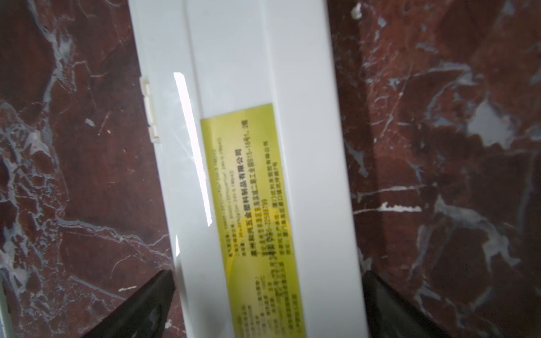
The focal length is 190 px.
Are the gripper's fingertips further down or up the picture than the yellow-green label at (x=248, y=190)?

down

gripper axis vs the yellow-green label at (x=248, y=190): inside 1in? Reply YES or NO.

NO

